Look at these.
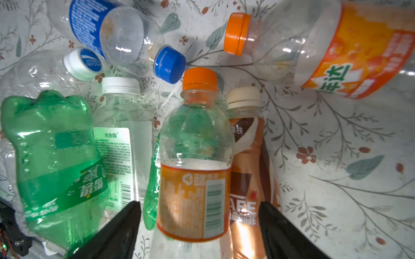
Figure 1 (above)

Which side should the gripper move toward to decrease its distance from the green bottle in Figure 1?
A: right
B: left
B
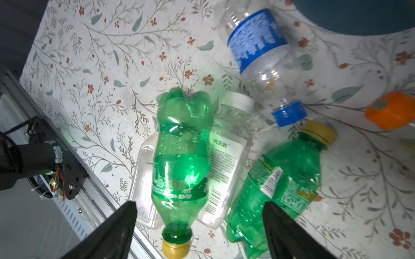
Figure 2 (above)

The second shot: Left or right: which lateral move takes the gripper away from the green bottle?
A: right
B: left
B
